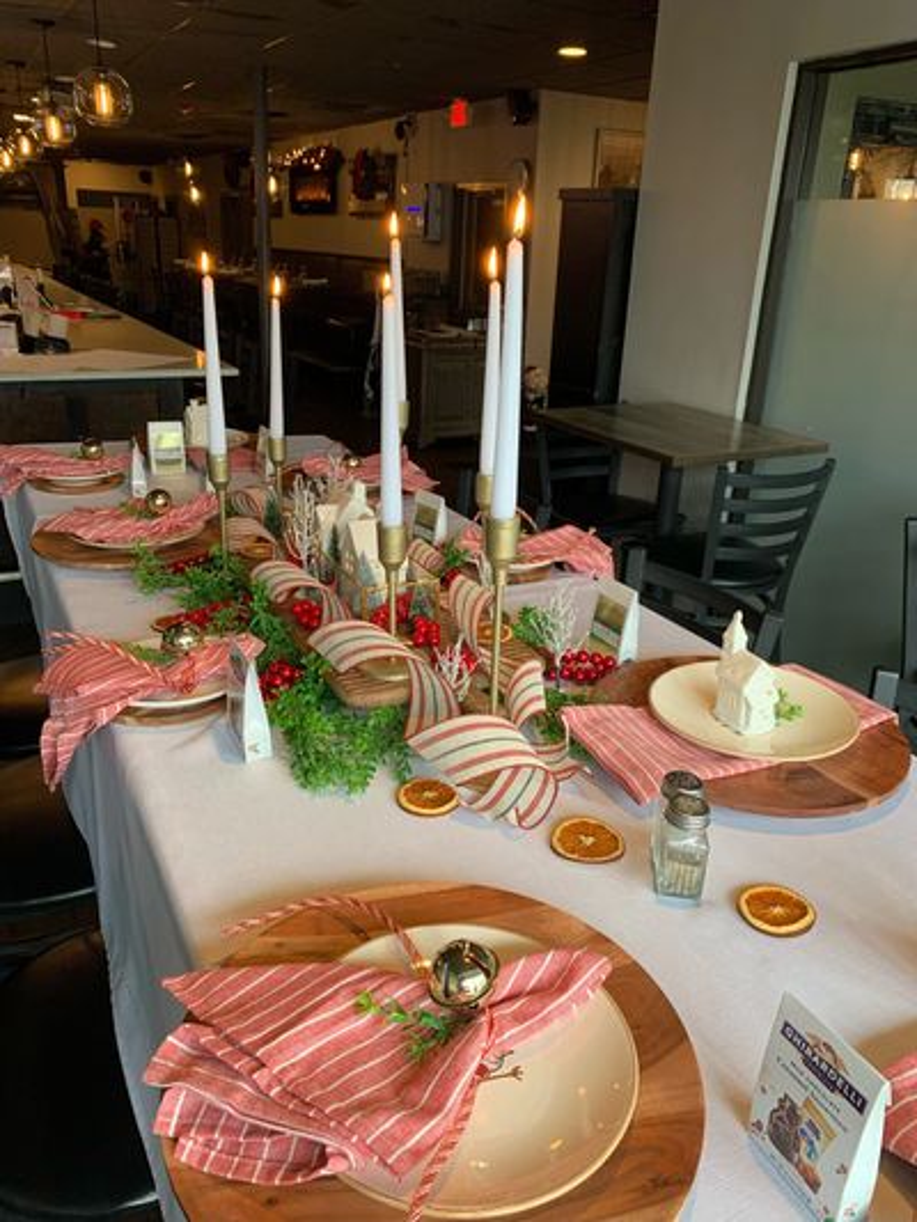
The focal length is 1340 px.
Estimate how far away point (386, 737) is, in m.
1.33
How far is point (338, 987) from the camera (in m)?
0.94
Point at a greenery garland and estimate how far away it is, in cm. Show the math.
Position in the image: (306, 700)
Opposite edges: (143, 546), (397, 778)
Size in pixels = √((397 − 143)² + (778 − 546)²) = 344 px
Real size ≈ 34.3 cm
Distance = focal length × real size ÷ size in pixels = 1340 × 34.3 ÷ 344 = 133.6 cm
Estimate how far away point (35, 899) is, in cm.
150.9
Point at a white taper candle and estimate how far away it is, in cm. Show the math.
Position in the image: (510, 379)
Opposite edges: (503, 519), (521, 196)
Size in pixels = √((521 − 503)² + (519 − 196)²) = 324 px
Real size ≈ 27.8 cm
Distance = focal length × real size ÷ size in pixels = 1340 × 27.8 ÷ 324 = 115.0 cm
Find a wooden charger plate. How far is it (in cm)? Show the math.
Position in the image: (794, 778)
Opposite edges: (594, 691), (888, 796)
Size in pixels = √((888 − 594)² + (796 − 691)²) = 312 px
Real size ≈ 29.5 cm
Distance = focal length × real size ÷ size in pixels = 1340 × 29.5 ÷ 312 = 126.7 cm
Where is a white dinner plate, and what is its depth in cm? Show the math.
Position in the image: (528, 1108)
Opposite edges: (505, 1213), (544, 948)
Size in pixels = √((544 − 505)² + (1213 − 948)²) = 268 px
Real size ≈ 17.3 cm
Distance = focal length × real size ÷ size in pixels = 1340 × 17.3 ÷ 268 = 86.5 cm
